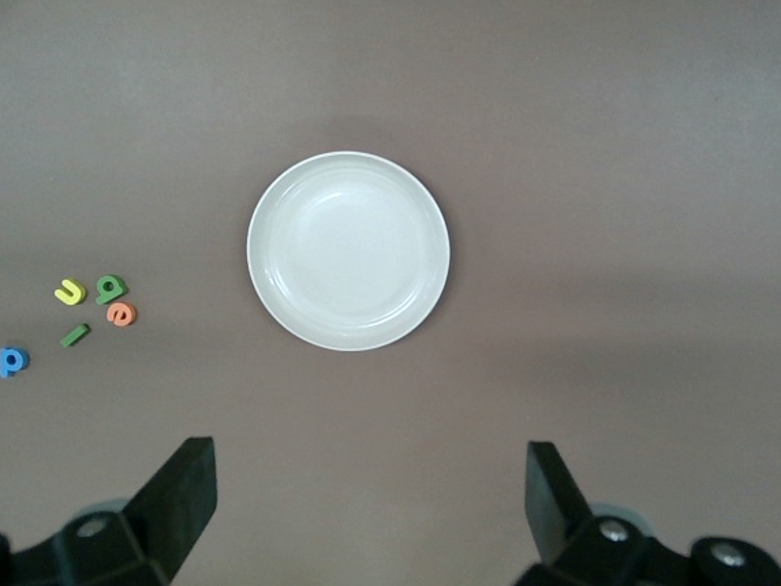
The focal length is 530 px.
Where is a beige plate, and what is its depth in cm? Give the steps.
Pixel: (348, 250)
Endpoints: (276, 179), (420, 323)
Apparent span = √((420 - 276)² + (323 - 179)²) = 204 px
Physical span ≈ 20.0 cm
Depth = focal length × physical span / apparent span = 530 × 20.0 / 204 = 52.0 cm
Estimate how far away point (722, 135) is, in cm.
51.6
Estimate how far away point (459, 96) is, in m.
0.514
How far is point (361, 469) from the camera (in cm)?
58.6
